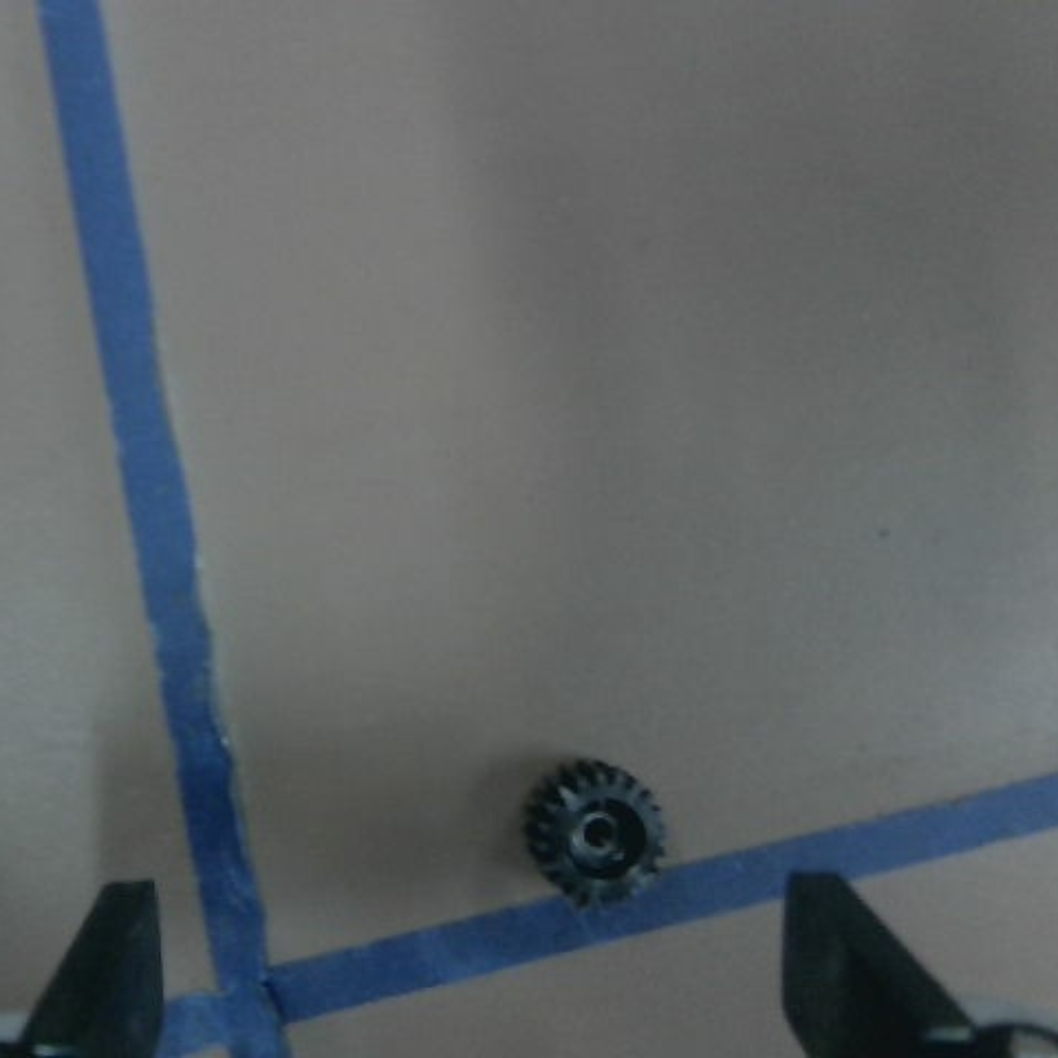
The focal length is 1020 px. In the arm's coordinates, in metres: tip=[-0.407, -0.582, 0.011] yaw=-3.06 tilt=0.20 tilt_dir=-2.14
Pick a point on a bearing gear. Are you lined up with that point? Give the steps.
Bearing gear: at (591, 816)
Going straight down, the gripper lands at: (450, 877)
Offset right in the image ≈ 0.024 m
Offset up in the image ≈ 0.011 m
Image right, in the arm's axes = (cos(yaw), sin(yaw)) = (cos(-3.06), sin(-3.06)) = (-0.997, -0.082)
Image up, in the arm's axes = (-sin(yaw), cos(yaw)) = (0.082, -0.997)
Move = offset right × image right + offset up × image up = 0.024 × (-0.997, -0.082) + 0.011 × (0.082, -0.997) = (-0.023, -0.013) m
Target = tip + move = (-0.407, -0.582) + (-0.023, -0.013) = (-0.430, -0.595) m
Length of the move = √((-0.023)² + (-0.013)²) = 0.026 m
Lined up (within 0.02 m)? 0.026 ≥ 0.02, so no
